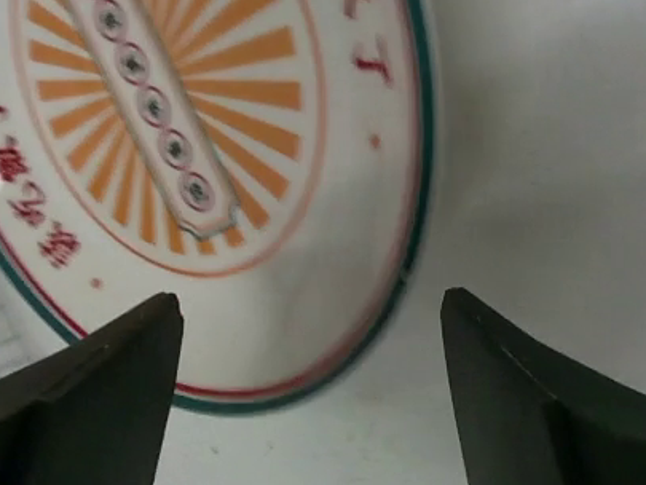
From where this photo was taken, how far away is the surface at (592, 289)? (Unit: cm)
16.3
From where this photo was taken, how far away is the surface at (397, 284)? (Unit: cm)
18.5
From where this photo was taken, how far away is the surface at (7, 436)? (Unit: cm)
7.3
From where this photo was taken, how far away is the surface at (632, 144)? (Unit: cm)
14.5
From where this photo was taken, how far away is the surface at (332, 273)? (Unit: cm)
19.8
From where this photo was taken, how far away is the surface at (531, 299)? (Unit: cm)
17.2
